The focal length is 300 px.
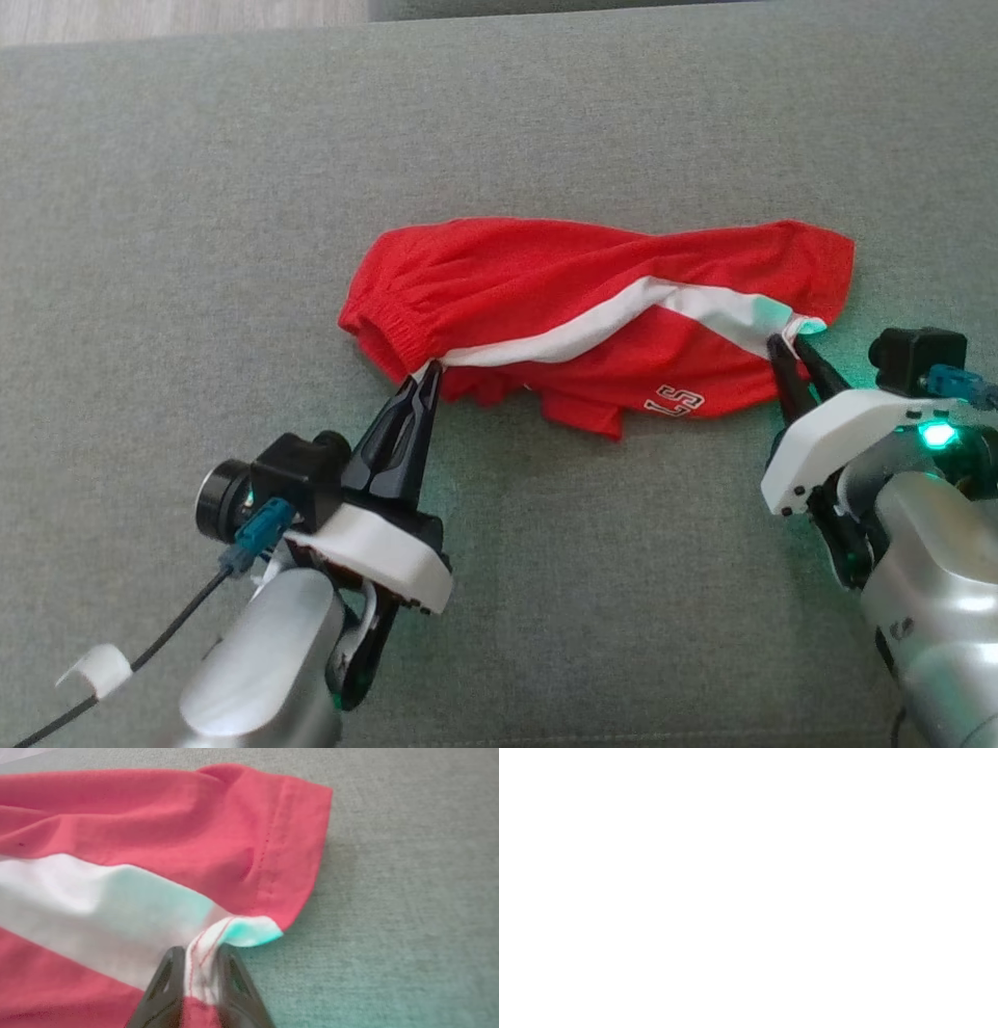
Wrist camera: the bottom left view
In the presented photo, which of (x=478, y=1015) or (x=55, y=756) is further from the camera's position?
(x=55, y=756)

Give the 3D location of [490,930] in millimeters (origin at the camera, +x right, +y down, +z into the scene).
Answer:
(74, 14, 104)

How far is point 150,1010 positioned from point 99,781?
0.098 m

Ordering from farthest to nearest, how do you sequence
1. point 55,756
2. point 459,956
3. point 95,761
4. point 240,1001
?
1. point 55,756
2. point 95,761
3. point 459,956
4. point 240,1001

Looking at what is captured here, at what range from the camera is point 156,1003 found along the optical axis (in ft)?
0.238

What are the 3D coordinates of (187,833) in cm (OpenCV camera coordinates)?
(-2.4, -2.1, 11.8)

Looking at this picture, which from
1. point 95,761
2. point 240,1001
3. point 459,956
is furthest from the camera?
point 95,761

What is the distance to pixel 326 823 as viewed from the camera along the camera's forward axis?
0.391 ft

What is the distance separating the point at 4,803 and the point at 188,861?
0.290 feet

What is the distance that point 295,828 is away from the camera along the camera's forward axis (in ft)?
0.383

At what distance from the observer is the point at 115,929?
0.092 m

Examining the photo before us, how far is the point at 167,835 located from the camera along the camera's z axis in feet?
0.380

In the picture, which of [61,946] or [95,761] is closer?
[61,946]

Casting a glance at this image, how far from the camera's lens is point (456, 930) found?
0.105 meters

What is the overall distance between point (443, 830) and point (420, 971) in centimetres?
6.4

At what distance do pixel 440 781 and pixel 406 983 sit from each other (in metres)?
0.103

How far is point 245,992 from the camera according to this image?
0.259 feet

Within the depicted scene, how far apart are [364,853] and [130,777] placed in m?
0.097

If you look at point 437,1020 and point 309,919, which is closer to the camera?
point 437,1020

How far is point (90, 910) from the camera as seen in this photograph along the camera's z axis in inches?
3.51

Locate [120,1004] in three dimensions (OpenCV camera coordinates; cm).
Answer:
(-3.9, 3.6, 8.4)

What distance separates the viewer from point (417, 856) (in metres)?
0.125

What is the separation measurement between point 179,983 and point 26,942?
0.172 feet
